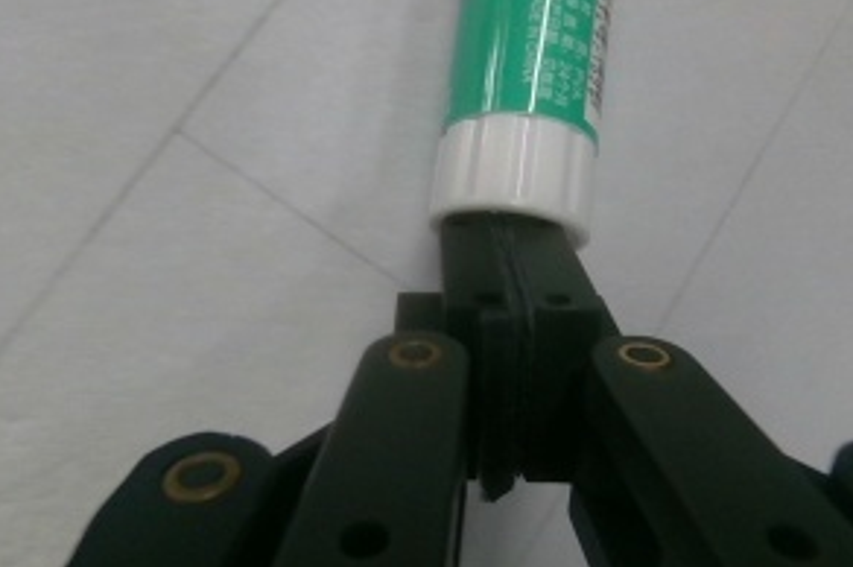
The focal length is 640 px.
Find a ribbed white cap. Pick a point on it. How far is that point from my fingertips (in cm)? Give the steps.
Where the fingertips would meet: at (478, 294), depth ≈ 10.8 cm
Ribbed white cap: at (515, 159), depth ≈ 9.4 cm
Ahead = object depth − fingertip depth = 9.4 − 10.8 = -1.4 cm
Right of the fingertips ≈ 0.5 cm
Down from the fingertips ≈ -2.0 cm
Straight-line distance = √(ahead² + right² + down²) = √((-1.4)² + 0.5² + (-2.0)²) = 2.5 cm
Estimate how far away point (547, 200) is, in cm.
9.5
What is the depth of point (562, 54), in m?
0.099
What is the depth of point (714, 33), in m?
0.127
